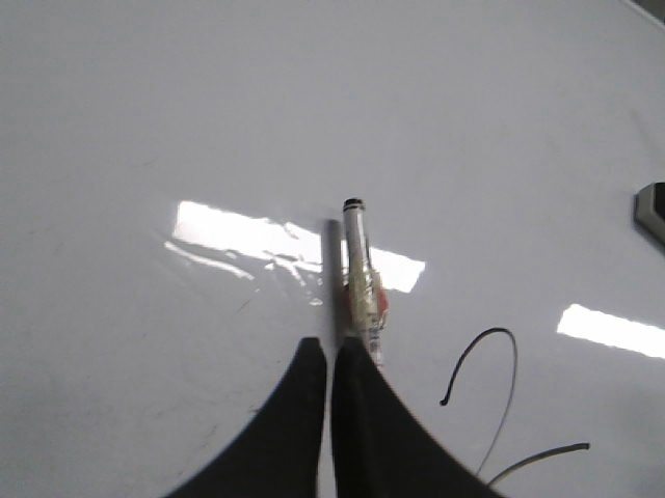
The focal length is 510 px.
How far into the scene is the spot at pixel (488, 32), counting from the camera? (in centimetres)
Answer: about 57.8 centimetres
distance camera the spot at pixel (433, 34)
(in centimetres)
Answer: about 51.9 centimetres
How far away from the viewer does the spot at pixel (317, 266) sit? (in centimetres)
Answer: about 32.8 centimetres
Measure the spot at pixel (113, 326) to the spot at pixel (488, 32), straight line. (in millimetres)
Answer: about 506 millimetres
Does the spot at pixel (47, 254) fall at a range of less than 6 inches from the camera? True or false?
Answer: false
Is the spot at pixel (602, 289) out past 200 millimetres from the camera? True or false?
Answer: true
